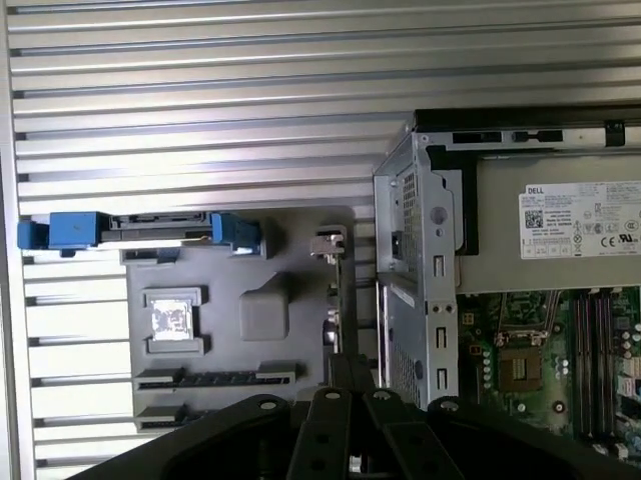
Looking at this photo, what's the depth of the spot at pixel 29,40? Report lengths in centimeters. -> I'd estimate 37.7 centimeters.
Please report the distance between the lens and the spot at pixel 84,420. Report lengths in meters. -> I'd estimate 0.381 meters.
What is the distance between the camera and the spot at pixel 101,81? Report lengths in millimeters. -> Roughly 378 millimeters from the viewpoint.
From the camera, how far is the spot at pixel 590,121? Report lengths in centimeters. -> About 21.3 centimeters.
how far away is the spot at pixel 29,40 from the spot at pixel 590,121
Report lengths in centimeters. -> Roughly 47.5 centimeters in a straight line.
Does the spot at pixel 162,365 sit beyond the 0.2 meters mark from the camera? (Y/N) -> Y.
